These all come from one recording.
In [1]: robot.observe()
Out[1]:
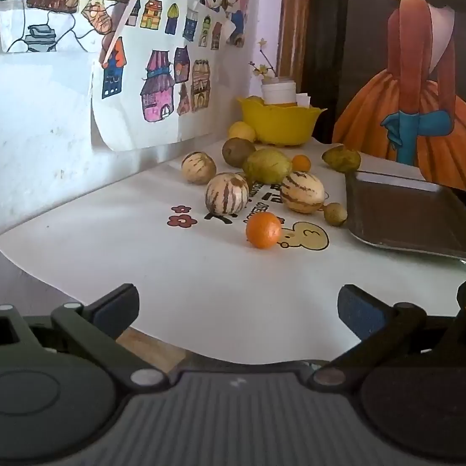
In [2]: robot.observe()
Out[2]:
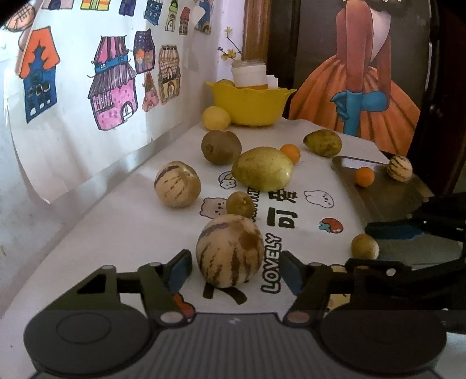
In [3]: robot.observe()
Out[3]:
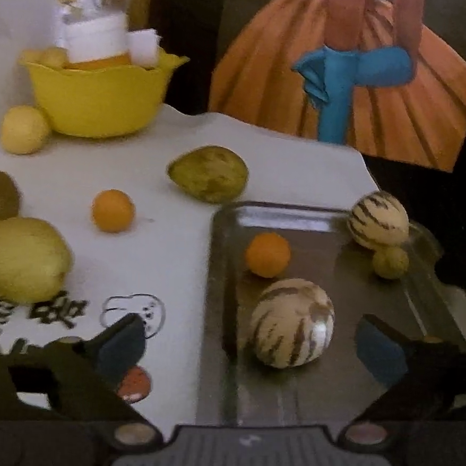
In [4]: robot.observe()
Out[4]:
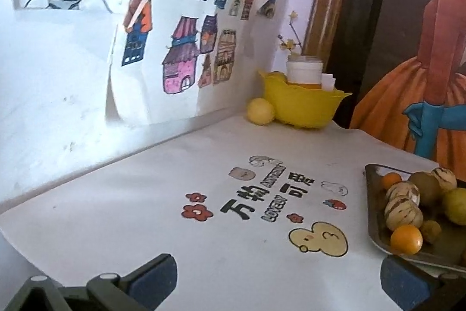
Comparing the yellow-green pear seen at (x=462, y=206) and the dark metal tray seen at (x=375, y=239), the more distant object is the yellow-green pear.
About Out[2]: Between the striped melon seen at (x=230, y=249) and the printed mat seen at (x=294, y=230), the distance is 4 inches.
